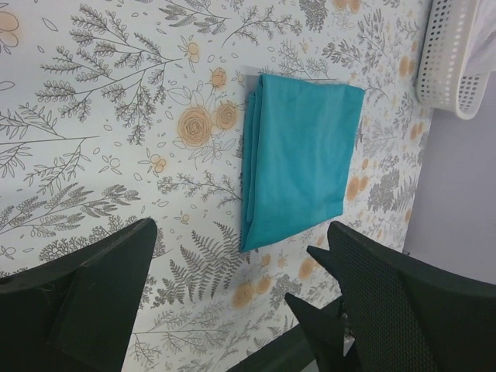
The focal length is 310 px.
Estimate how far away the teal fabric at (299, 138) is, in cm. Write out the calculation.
Actual span ≈ 20.2 cm
Endpoints: (287, 237), (307, 82)
Apparent span = √((307 - 287)² + (237 - 82)²) = 156 px
Depth = focal length · actual span / apparent span = 310 · 20.2 / 156 = 40.1 cm
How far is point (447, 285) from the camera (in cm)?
7.1
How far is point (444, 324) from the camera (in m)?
0.062
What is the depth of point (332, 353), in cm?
31.4
